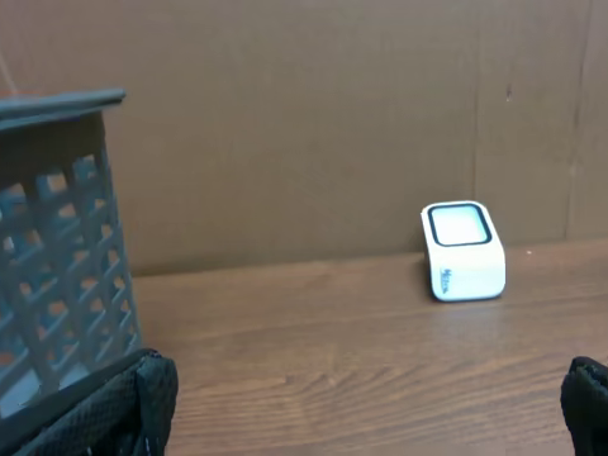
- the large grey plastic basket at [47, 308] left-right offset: left: 7.2 inches
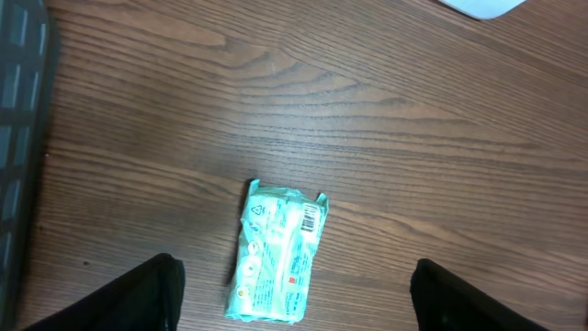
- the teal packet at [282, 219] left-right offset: left: 0.4 inches
